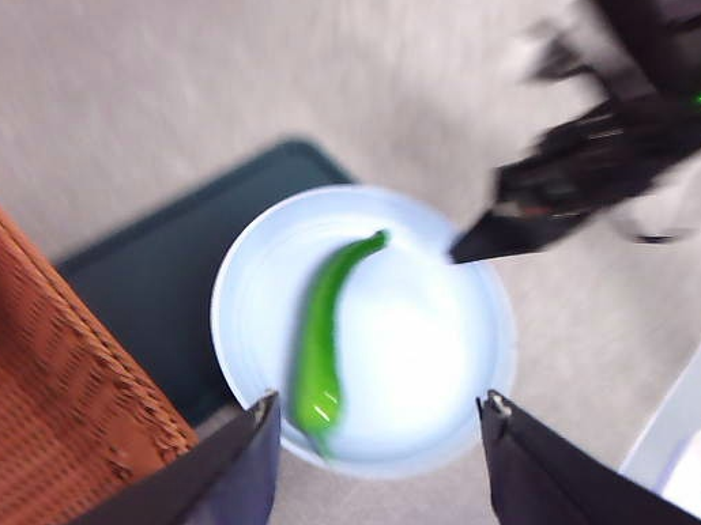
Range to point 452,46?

28.7 inches

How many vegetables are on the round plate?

There is one vegetable on the plate.

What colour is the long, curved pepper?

Bright green

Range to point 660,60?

11.3 inches

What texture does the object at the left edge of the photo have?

A woven, wicker-like texture

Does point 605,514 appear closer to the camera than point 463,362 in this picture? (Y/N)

Y

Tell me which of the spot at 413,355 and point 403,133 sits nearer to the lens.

the spot at 413,355

